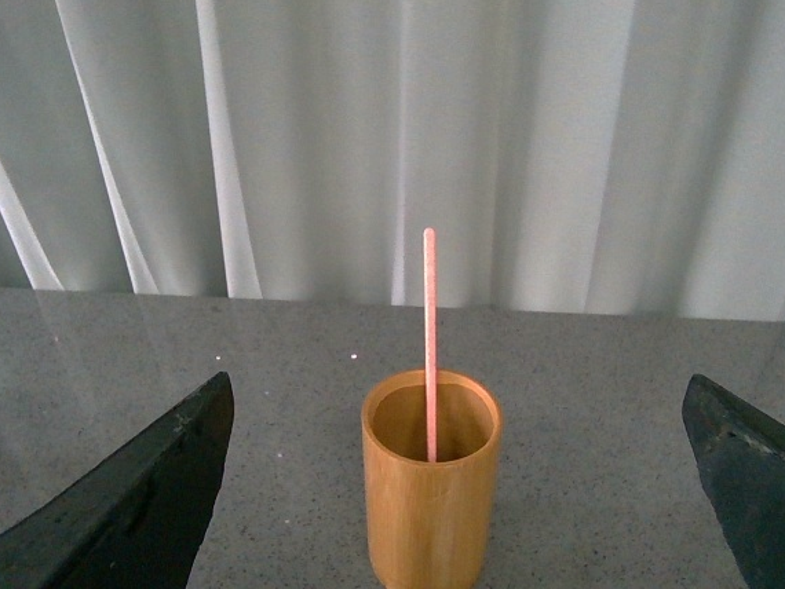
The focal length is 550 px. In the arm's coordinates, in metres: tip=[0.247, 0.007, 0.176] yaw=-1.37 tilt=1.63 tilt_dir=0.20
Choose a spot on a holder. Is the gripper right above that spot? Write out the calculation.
Holder: at (430, 493)
Where the gripper would land: below the picture
Gap right in the picture ≈ 0.002 m
Gap up in the picture ≈ 0.128 m
Picture right, in the arm's axes = (cos(yaw), sin(yaw)) = (cos(-1.37), sin(-1.37)) = (0.199, -0.980)
Picture up, in the arm's axes = (-sin(yaw), cos(yaw)) = (0.980, 0.199)
Move = gap right × picture right + gap up × picture up = 0.002 × (0.199, -0.980) + 0.128 × (0.980, 0.199) = (0.126, 0.024) m
New position = tip + move = (0.247, 0.007) + (0.126, 0.024) = (0.373, 0.031) m
Length of the move = √(0.126² + 0.024²) = 0.128 m
Lined up (within 0.02 m)? 0.128 ≥ 0.02, so no
